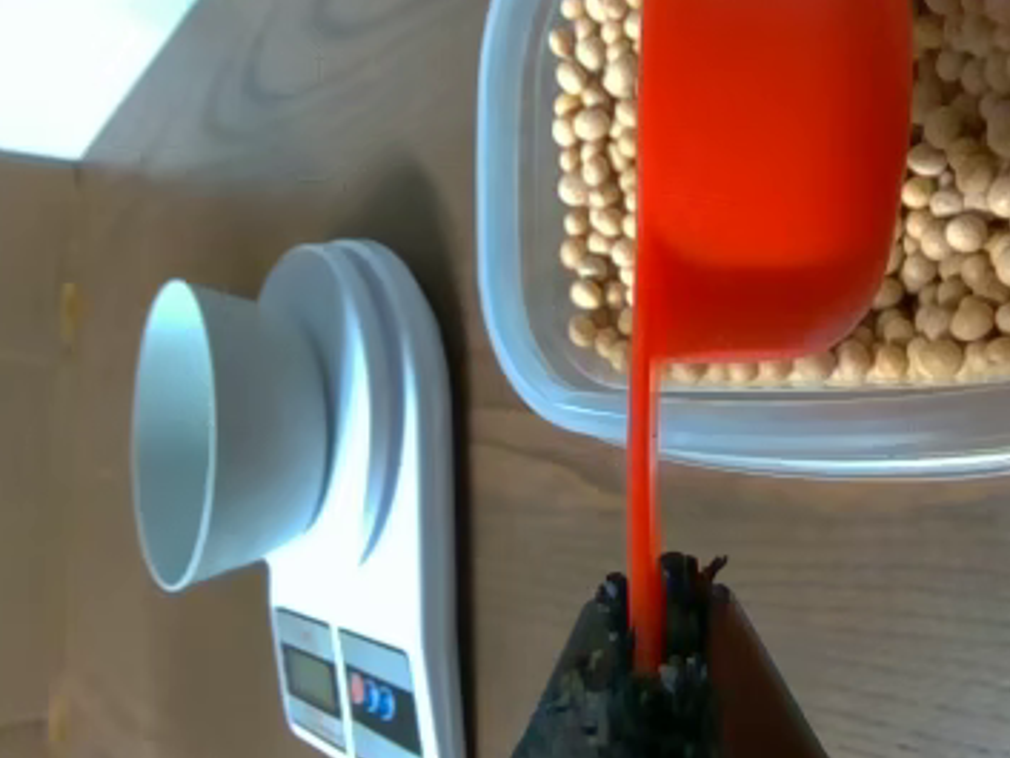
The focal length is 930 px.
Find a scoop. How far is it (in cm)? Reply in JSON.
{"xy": [773, 55], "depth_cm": 10.4}
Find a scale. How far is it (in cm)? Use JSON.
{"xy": [361, 567], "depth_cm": 36.4}
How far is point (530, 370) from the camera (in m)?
0.194
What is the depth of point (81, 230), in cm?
101.1
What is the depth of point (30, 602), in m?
0.989
